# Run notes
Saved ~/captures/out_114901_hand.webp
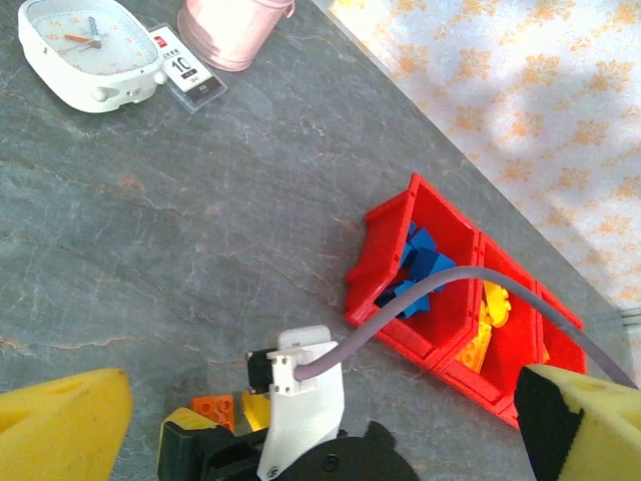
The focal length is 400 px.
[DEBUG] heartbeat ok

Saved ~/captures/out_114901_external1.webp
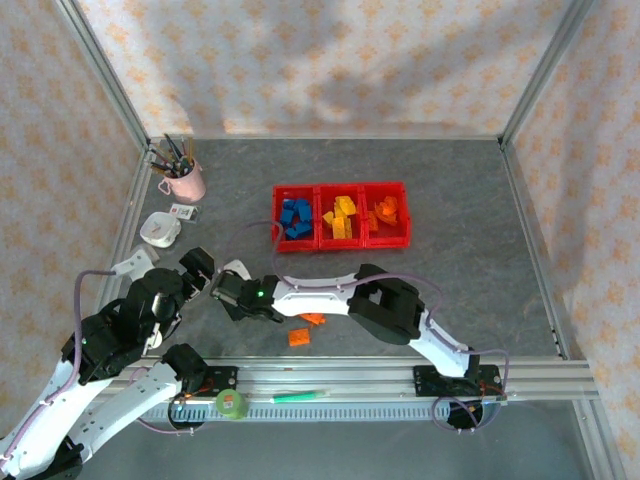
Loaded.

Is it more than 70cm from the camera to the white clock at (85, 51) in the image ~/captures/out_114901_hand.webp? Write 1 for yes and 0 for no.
0
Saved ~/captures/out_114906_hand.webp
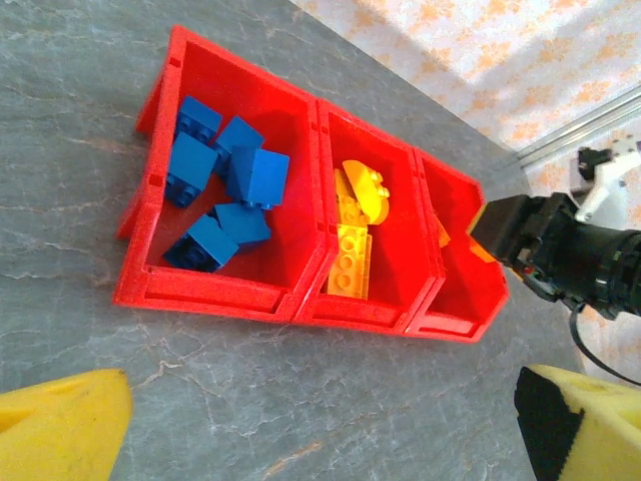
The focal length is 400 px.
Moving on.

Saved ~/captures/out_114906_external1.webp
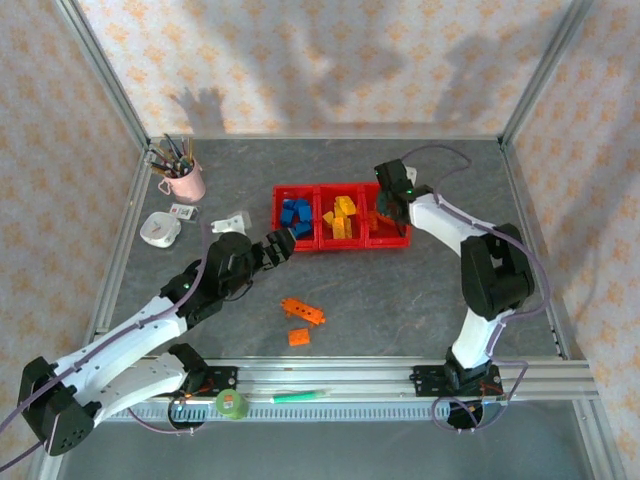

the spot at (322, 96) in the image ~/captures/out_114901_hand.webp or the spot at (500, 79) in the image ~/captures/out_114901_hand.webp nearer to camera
That's the spot at (322, 96) in the image ~/captures/out_114901_hand.webp.
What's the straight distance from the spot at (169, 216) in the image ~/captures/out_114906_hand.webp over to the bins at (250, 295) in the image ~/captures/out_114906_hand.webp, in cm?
Around 8.8cm.
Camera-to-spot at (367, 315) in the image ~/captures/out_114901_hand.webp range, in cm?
Approximately 38.5cm.
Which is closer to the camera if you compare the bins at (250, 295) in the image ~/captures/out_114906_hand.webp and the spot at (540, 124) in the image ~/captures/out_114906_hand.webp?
The bins at (250, 295) in the image ~/captures/out_114906_hand.webp is nearer the lens.
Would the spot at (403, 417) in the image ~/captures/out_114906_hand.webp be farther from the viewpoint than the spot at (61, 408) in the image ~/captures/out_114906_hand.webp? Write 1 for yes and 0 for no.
1
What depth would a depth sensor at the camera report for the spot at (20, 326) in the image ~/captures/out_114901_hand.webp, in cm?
That's 26.0cm.
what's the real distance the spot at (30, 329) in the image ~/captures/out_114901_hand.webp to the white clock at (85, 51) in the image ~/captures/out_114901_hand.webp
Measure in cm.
Just about 21.9cm.
